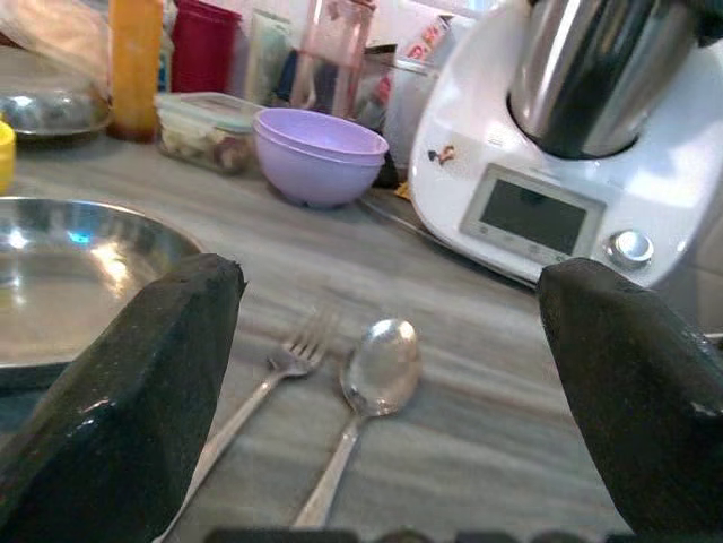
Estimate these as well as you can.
(1) How far away from the viewer does pixel (142, 60) sit?
Solution: 48.0 centimetres
(2) Which of these two is further from the camera: pixel (644, 117), pixel (311, 450)?
Solution: Pixel (644, 117)
(3) So how far away from us is pixel (313, 388) in this picture?
Solution: 22.4 centimetres
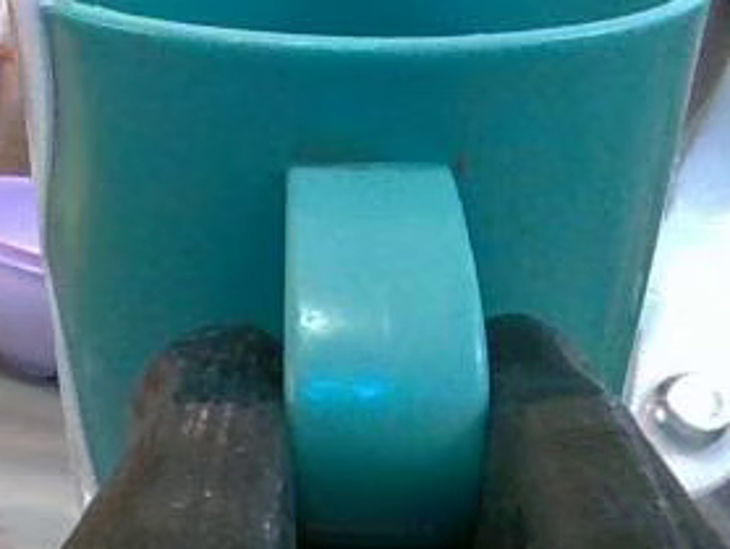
(4) How far away from the viewer does pixel (705, 445) sit?
Solution: 51.5 centimetres
(5) Which of these two is further from the camera: pixel (171, 312), pixel (406, 401)?
Solution: Pixel (171, 312)
(6) So how far away from us is pixel (621, 163) in this picture?
Solution: 10.8 centimetres
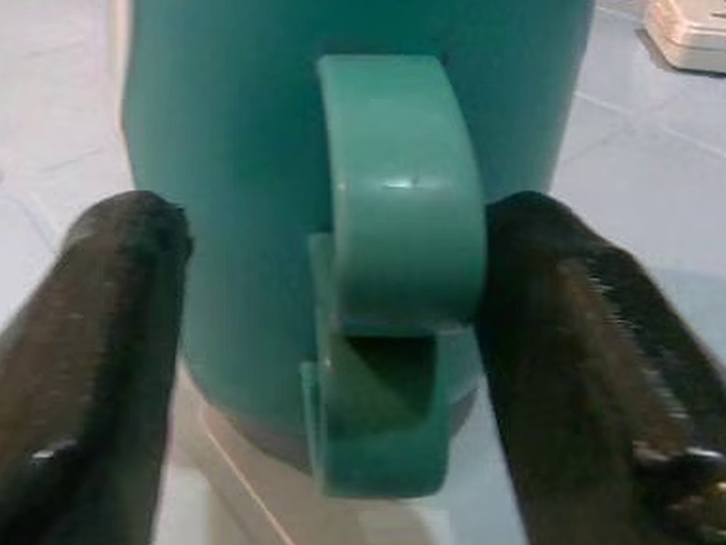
(7) How far away from the viewer does pixel (355, 317) sit?
Solution: 8.3 centimetres
(8) Which of these two is further from the camera: pixel (214, 37), pixel (584, 378)?
Solution: Pixel (214, 37)
(9) So how far away from us is pixel (244, 119) in this picture?
Solution: 10.3 centimetres
